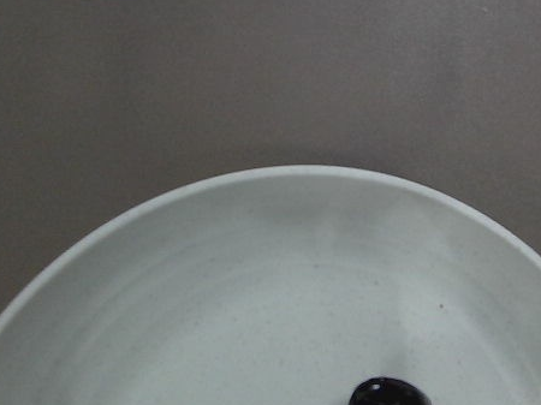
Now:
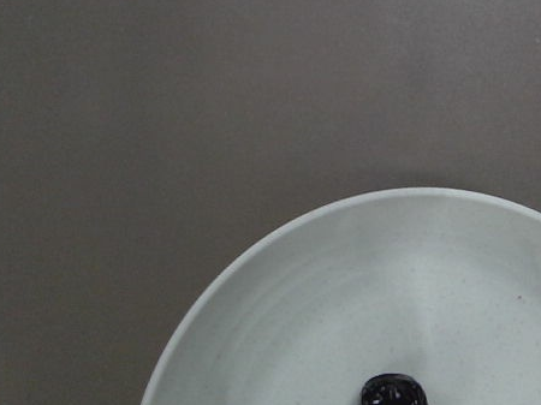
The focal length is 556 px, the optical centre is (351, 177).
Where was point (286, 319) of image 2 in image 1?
[152, 319]
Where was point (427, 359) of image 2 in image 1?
[325, 376]
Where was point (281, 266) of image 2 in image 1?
[146, 253]
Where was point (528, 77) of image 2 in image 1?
[470, 51]
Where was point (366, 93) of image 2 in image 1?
[278, 54]
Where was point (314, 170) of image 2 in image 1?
[207, 141]
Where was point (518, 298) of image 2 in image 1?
[439, 307]
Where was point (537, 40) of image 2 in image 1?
[484, 9]
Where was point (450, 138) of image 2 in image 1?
[374, 115]
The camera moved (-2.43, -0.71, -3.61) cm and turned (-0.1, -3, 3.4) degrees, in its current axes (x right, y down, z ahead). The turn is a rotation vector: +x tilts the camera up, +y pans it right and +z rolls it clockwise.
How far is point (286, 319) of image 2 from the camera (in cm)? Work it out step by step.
In image 1: (152, 319)
Lens distortion: small
Without the rotation = (152, 319) rotated by (0.1, 3, -3.4) degrees = (193, 326)
Shift in x = 193 - 286 = -93 px
Pixels from centre = 193 - 351 = -158 px
Depth = (focal length · move right - pixels from centre · move ahead) / shift = (556 · (-2.43) - (-158) · (-3.61)) / (-93) = (-1351.08 - 570.38) / (-93) = -1921.46 / (-93) = 20.7 cm
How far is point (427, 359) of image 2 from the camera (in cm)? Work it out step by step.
In image 1: (325, 376)
Lens distortion: small
Without the rotation = (325, 376) rotated by (0.1, 3, -3.4) degrees = (366, 375)
Shift in x = 366 - 427 = -61 px
Pixels from centre = 366 - 351 = 15 px
Depth = (focal length · move right - pixels from centre · move ahead) / shift = (556 · (-2.43) - 15 · (-3.61)) / (-61) = (-1351.08 - (-54.15)) / (-61) = -1296.93 / (-61) = 21.3 cm
